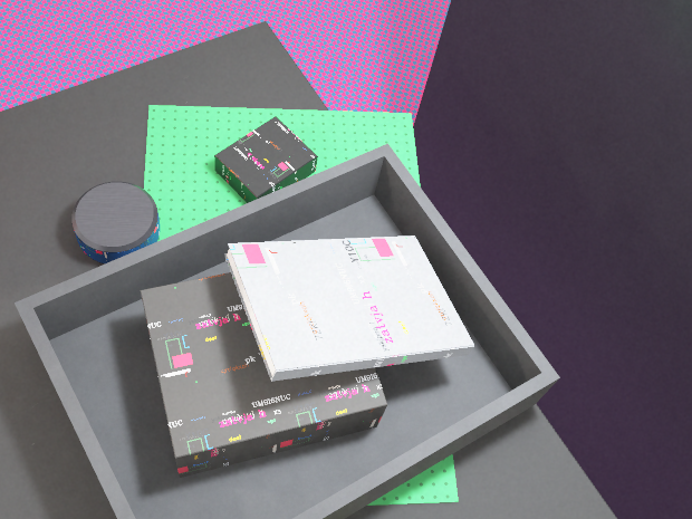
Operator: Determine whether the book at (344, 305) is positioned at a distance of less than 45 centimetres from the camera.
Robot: no
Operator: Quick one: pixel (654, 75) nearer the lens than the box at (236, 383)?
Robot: no
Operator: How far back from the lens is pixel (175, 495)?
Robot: 74.5 centimetres
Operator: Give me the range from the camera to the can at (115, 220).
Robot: 83.9 centimetres
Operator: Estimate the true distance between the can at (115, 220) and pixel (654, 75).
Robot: 62.4 centimetres
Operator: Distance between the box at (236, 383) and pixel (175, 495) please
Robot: 11.7 centimetres
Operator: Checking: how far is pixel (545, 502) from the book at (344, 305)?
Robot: 27.4 centimetres
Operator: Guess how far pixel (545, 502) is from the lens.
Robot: 78.6 centimetres
